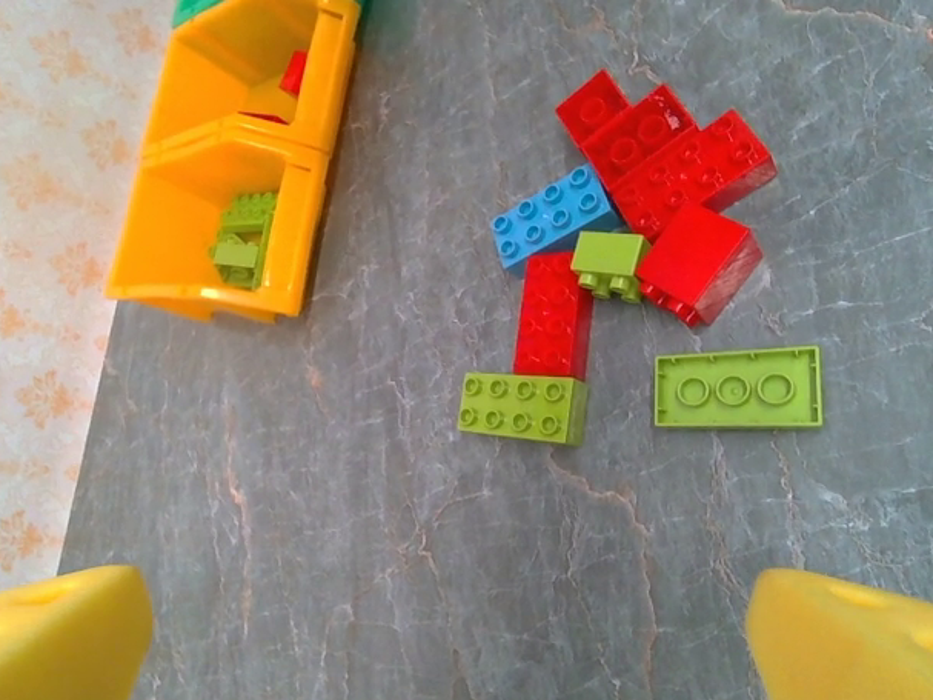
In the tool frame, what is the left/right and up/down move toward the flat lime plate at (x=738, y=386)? right by 122 mm; down by 45 mm
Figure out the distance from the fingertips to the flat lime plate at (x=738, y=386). 205 mm
